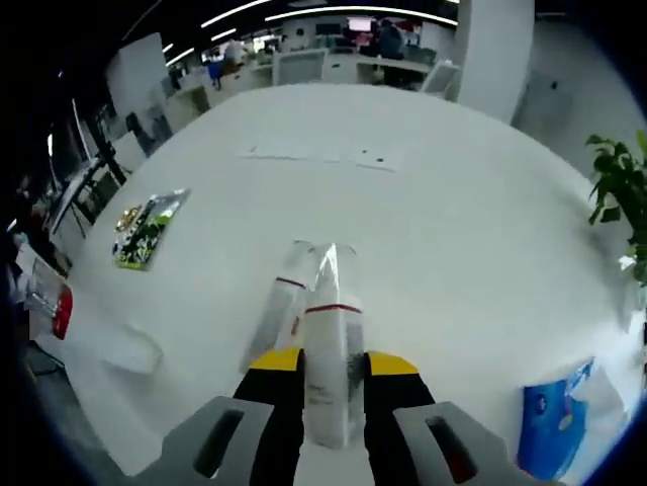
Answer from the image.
(1) need distance the spot at (x=188, y=144) to the spot at (x=193, y=119)
(A) 567.2cm
(B) 1516.8cm
(C) 927.6cm
(D) 346.9cm
Solution: D
(2) Pick the nearer of the spot at (x=426, y=408) and the spot at (x=193, y=119).
(A) the spot at (x=193, y=119)
(B) the spot at (x=426, y=408)
Solution: B
(3) How far from the camera would you say the spot at (x=374, y=266) is?
(A) 6.4cm
(B) 11.4cm
(C) 20.2cm
Solution: C
